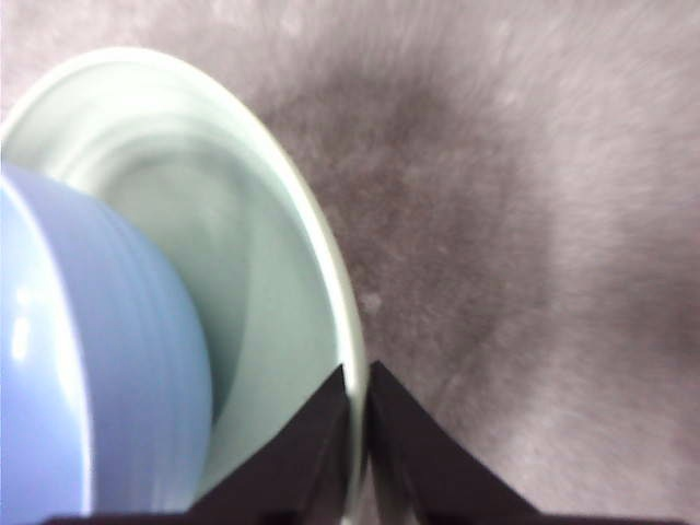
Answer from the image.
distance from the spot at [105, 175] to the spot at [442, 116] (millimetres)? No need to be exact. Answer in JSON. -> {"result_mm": 125}
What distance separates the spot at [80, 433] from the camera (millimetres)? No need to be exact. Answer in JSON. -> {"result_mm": 169}
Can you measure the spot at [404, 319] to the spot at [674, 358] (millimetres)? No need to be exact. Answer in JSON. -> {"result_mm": 83}
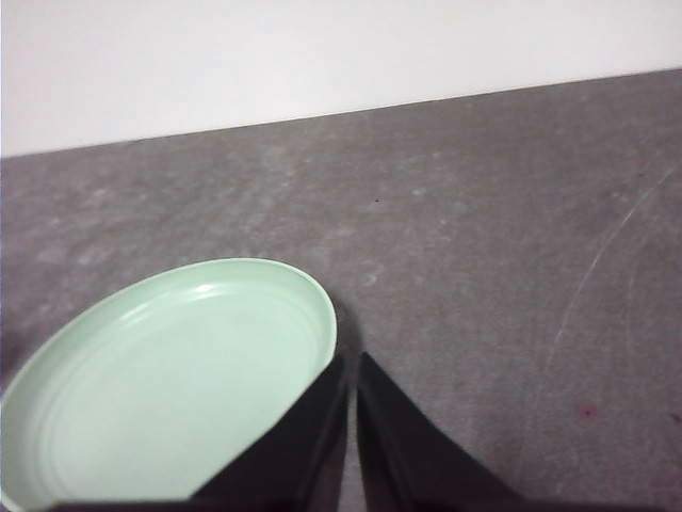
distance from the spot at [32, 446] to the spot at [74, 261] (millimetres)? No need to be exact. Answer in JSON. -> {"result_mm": 245}
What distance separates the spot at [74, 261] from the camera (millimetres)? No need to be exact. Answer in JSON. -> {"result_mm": 471}
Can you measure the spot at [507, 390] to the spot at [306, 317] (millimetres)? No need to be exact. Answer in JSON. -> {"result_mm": 133}
